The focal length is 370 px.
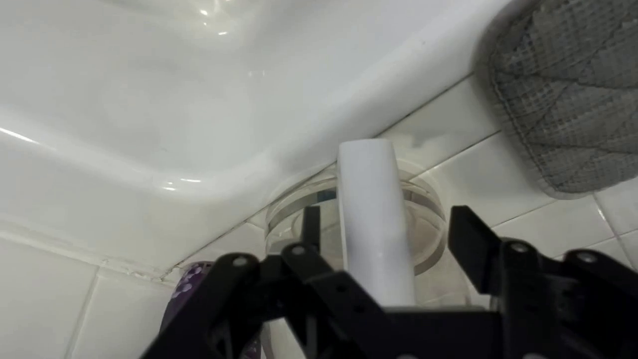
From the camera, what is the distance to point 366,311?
0.09m

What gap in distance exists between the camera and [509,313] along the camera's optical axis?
8.5 cm

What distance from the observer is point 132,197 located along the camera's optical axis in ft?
0.90

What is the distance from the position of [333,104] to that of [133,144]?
151 mm

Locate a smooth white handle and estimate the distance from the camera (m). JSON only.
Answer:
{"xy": [372, 199], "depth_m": 0.178}

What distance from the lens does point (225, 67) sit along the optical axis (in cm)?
35.3

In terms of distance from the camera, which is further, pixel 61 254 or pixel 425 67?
pixel 61 254

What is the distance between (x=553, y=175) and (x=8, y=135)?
14.13 inches

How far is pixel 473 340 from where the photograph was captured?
85 mm

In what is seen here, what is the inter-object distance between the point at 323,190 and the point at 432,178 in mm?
83

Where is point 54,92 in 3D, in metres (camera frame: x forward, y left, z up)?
(0.245, 0.179, 0.060)

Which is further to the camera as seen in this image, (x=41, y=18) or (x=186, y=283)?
(x=186, y=283)

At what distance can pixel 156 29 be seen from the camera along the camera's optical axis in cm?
34.1

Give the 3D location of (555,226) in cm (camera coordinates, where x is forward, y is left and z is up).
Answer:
(33.3, -21.3, -4.1)

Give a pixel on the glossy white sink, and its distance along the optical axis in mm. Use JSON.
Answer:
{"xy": [149, 99], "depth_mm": 296}

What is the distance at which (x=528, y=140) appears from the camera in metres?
0.23

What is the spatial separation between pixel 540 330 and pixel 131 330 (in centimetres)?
35.8

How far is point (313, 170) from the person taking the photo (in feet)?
0.84

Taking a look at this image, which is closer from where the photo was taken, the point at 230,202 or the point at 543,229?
the point at 230,202
